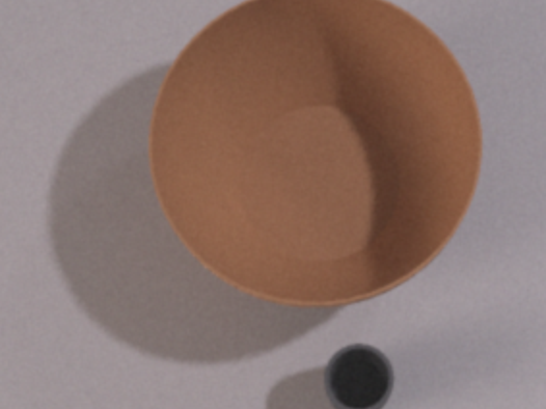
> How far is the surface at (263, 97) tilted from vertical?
38 deg
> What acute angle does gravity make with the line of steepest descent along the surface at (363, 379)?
90 deg
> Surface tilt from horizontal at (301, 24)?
71 deg
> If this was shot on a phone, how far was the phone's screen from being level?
14 deg
